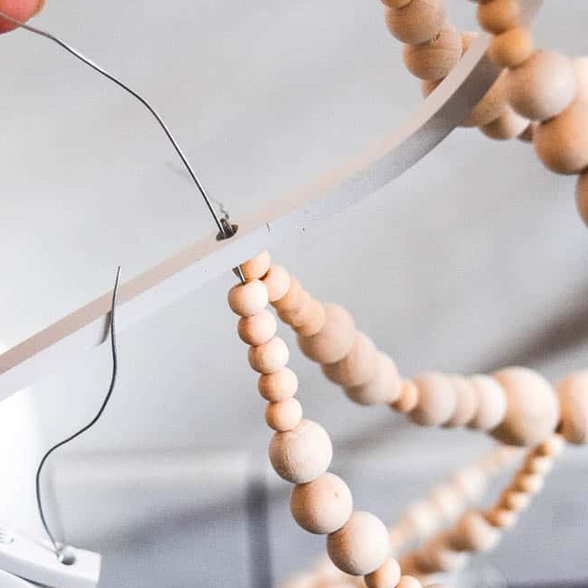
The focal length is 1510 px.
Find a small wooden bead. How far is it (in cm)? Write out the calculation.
Pixel: (526, 408)
Endpoints: (525, 369), (528, 446)
Size in pixels = √((528 − 525)² + (446 − 369)²) = 77 px
True size ≈ 1.9 cm
Distance from the camera = focal length × true size / size in pixels = 1510 × 1.9 / 77 = 37.3 cm
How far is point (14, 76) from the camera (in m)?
0.389
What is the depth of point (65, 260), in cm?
42.6
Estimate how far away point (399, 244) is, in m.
0.424
